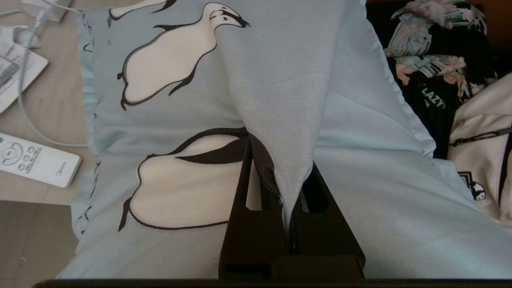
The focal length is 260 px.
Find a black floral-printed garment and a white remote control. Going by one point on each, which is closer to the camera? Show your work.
Black floral-printed garment: pixel (431, 31), depth ≈ 44.0 cm
White remote control: pixel (34, 161), depth ≈ 38.6 cm
Compare the depths: 38.6 < 44.0
Closer to the camera: white remote control
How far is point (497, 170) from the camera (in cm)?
39.6
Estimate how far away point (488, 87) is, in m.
0.438
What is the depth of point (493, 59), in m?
0.454
